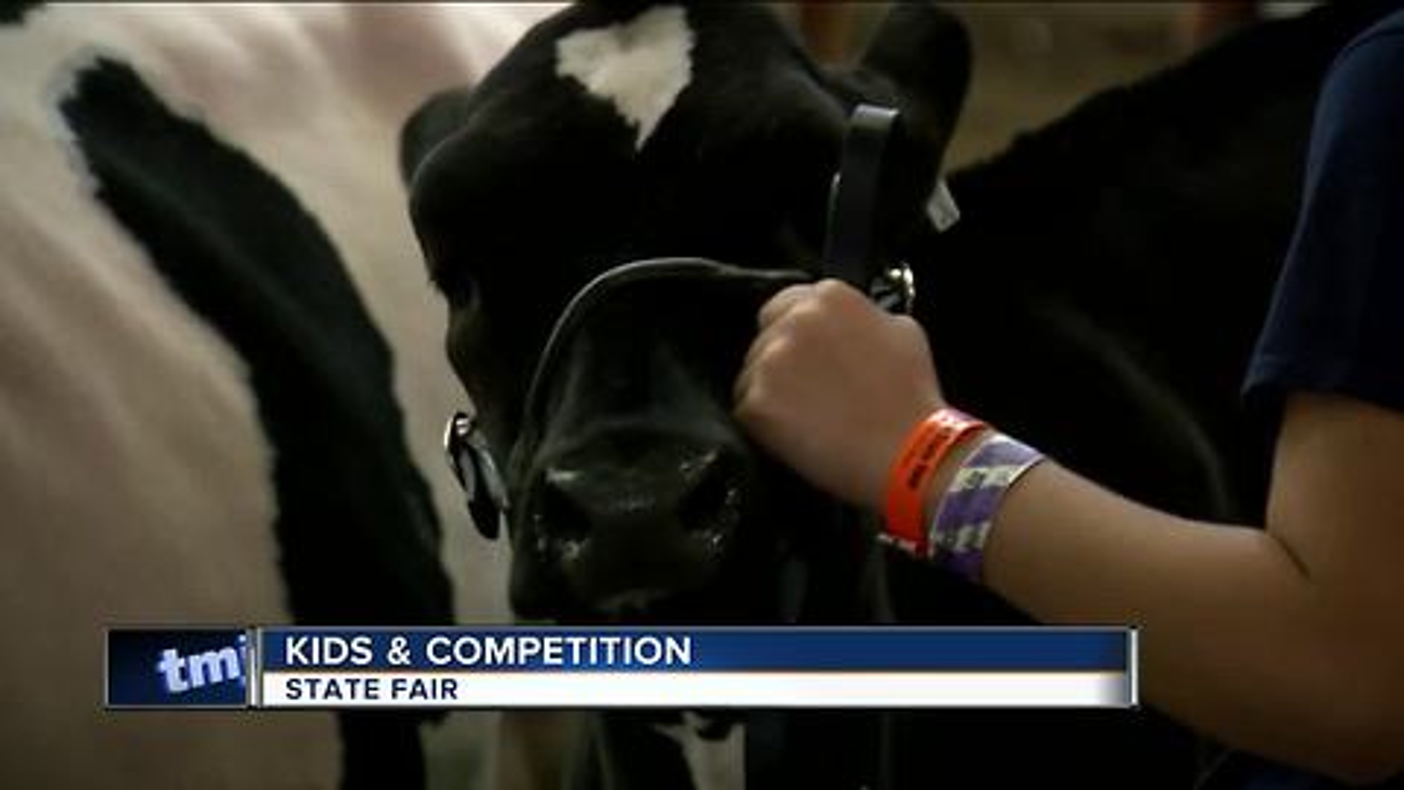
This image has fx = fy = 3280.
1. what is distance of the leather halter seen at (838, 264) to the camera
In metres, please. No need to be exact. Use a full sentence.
The z-distance from the camera to the leather halter seen at (838, 264) is 1.43 metres.
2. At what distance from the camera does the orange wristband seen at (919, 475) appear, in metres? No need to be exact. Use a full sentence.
In this image, the depth of the orange wristband seen at (919, 475) is roughly 1.36 metres.
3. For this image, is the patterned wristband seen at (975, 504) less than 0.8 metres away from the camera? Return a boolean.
false
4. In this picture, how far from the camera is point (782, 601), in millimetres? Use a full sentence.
From the viewpoint of this photo, point (782, 601) is 1465 millimetres away.
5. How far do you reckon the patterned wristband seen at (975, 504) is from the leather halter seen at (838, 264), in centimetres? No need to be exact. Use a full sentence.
The patterned wristband seen at (975, 504) and the leather halter seen at (838, 264) sit about 14 centimetres from each other.
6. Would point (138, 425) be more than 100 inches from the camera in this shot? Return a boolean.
false
